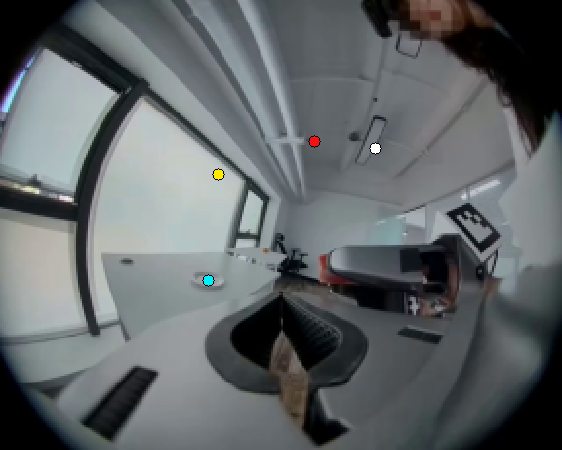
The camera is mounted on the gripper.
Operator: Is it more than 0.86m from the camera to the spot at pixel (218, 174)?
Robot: yep
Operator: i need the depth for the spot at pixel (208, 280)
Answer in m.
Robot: 0.54m
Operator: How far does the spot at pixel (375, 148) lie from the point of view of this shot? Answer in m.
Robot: 2.39m
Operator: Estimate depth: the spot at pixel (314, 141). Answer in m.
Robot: 2.77m
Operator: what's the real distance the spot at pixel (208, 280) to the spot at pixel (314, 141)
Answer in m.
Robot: 3.33m
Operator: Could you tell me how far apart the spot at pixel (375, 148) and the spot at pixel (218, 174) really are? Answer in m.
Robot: 3.24m
